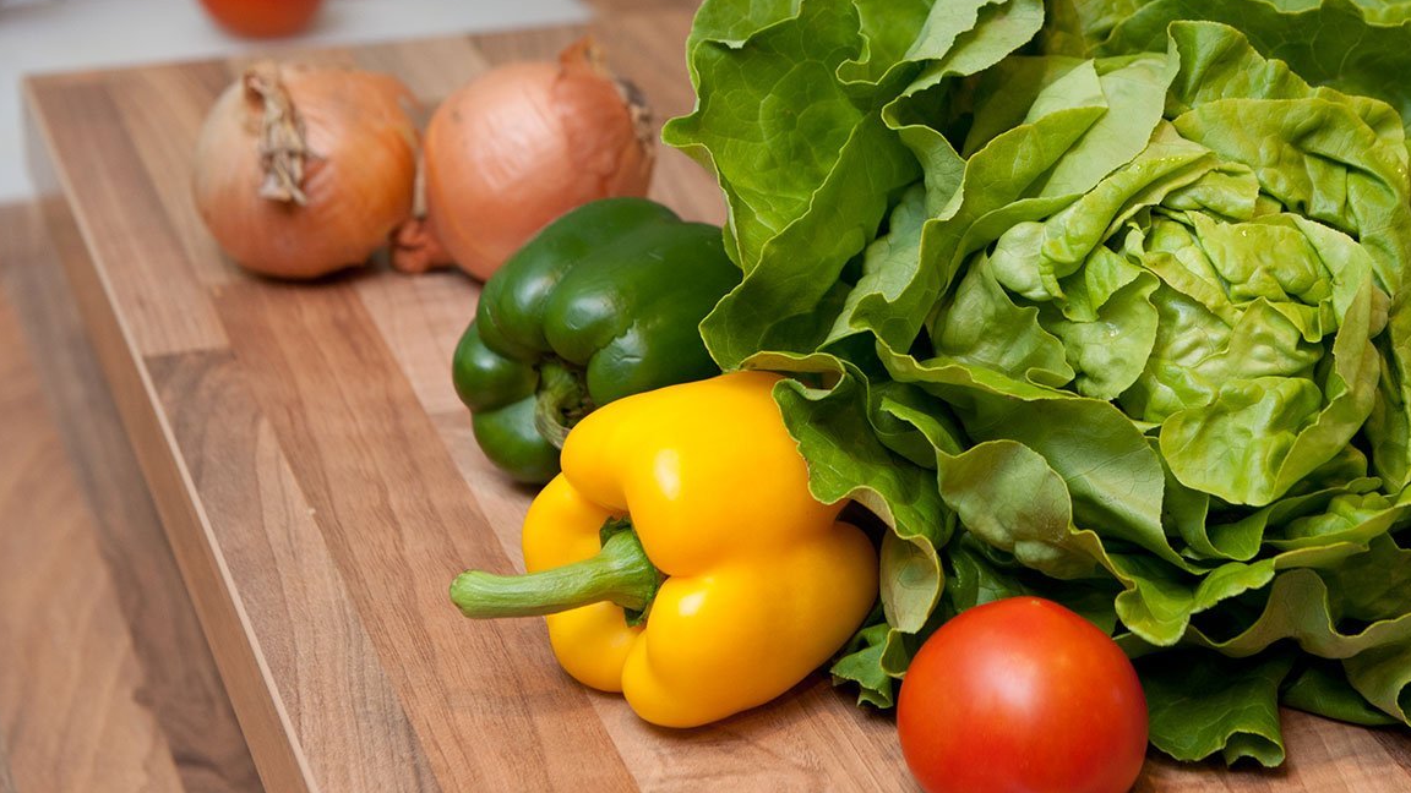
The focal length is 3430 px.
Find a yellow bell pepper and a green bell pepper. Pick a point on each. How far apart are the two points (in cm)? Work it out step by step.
Yellow bell pepper: at (687, 556), depth ≈ 96.5 cm
Green bell pepper: at (587, 327), depth ≈ 103.9 cm
Difference in the image plane ≈ 6.8 cm
Depth difference = 103.9 − 96.5 = 7.4 cm
Total distance = √(difference in the image plane² + depth difference²) = √(6.8² + 7.4²) = 10.0 cm
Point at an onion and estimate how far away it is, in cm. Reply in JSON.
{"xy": [524, 157], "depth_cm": 116.1}
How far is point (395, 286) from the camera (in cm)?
119.3
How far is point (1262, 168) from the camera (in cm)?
99.1
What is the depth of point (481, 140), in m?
1.165
